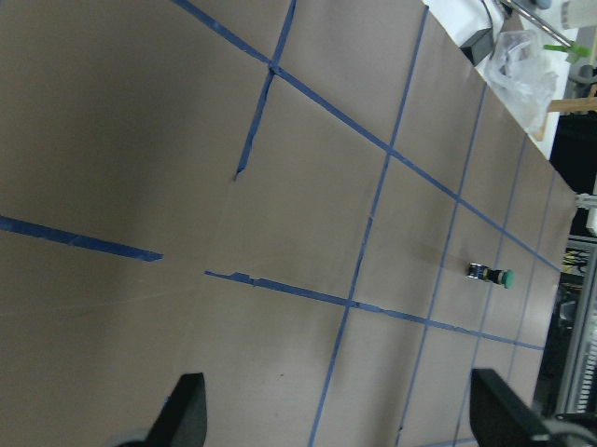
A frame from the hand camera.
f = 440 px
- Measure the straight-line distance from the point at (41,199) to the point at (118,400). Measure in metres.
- 0.202 metres
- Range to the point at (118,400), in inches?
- 16.2 inches
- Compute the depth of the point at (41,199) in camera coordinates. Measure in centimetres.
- 34.5 centimetres
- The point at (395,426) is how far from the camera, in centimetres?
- 77.8 centimetres
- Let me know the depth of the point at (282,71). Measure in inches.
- 19.2 inches
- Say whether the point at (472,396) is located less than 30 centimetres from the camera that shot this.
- yes
